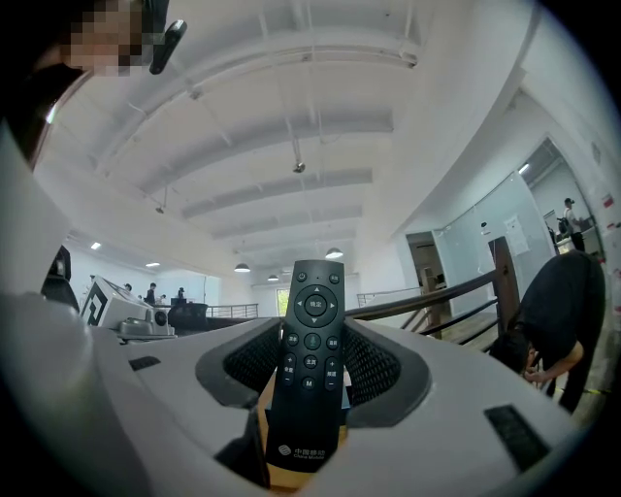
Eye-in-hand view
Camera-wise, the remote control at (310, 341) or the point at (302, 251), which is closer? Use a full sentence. For the remote control at (310, 341) versus the point at (302, 251), closer to the camera is the remote control at (310, 341).
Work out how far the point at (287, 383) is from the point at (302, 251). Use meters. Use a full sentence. The distance from the point at (287, 383) to the point at (302, 251) is 6.01 metres.
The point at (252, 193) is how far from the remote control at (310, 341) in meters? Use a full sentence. The direct distance between the remote control at (310, 341) and the point at (252, 193) works out to 3.91 metres.
